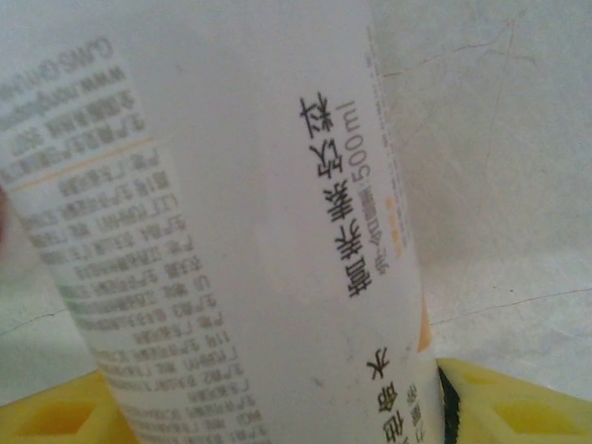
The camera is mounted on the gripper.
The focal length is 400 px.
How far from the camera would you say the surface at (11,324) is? About 5.4 inches.
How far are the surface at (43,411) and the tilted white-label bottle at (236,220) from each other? About 2.0 inches.
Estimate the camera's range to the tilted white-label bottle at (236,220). About 2.0 inches.
